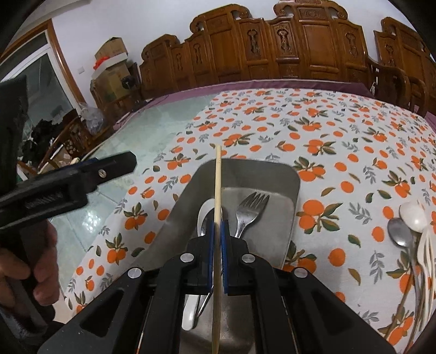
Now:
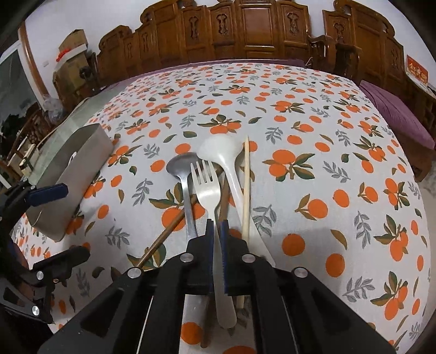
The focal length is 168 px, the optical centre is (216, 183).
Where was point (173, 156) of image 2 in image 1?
[386, 221]
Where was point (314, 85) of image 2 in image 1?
[414, 131]
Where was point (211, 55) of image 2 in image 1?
[275, 72]
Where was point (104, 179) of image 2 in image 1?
[312, 254]
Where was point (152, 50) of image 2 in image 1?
[207, 63]
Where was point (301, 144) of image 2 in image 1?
out of view
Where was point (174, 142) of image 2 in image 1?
[377, 203]
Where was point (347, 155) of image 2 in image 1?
out of view
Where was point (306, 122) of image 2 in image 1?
[432, 181]
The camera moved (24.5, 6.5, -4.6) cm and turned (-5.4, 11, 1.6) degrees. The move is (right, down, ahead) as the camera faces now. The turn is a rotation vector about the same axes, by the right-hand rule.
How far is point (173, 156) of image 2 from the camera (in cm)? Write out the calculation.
Match in image 1: (386, 221)
Lens distortion: too large to triangulate
Depth by eye ≈ 21.4 cm
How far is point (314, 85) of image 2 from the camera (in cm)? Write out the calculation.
Match in image 1: (414, 131)
Lens distortion: too large to triangulate
Depth by eye ≈ 30.4 cm
